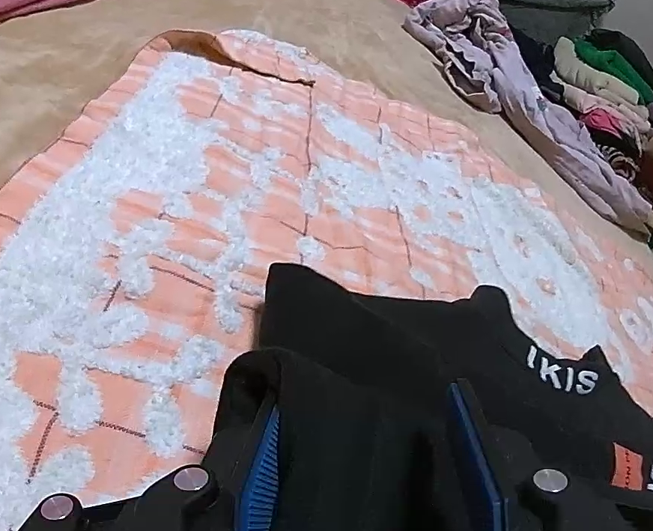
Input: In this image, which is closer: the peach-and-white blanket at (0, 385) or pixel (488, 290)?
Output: the peach-and-white blanket at (0, 385)
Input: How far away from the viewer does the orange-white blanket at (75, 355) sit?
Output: around 15.4 centimetres
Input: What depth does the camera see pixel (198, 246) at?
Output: around 22.1 centimetres
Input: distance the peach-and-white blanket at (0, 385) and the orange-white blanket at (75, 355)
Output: around 3.3 centimetres
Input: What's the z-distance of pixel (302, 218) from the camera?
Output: around 28.0 centimetres
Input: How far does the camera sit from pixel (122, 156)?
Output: around 23.6 centimetres
